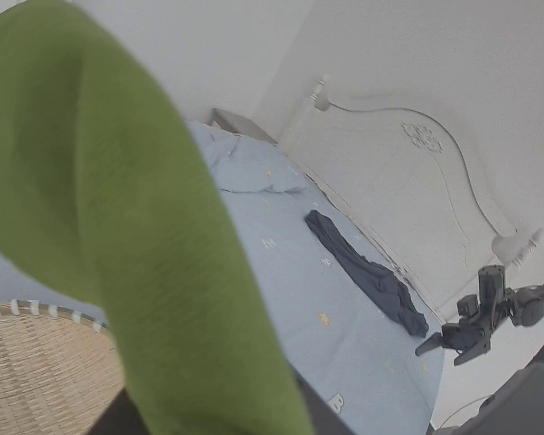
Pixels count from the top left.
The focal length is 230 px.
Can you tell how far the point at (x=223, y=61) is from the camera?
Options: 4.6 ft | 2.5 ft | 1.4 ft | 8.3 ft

4.6 ft

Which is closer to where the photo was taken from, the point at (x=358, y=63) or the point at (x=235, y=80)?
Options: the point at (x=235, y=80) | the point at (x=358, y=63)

the point at (x=358, y=63)

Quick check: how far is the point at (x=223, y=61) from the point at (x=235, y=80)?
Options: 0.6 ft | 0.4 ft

0.6 ft

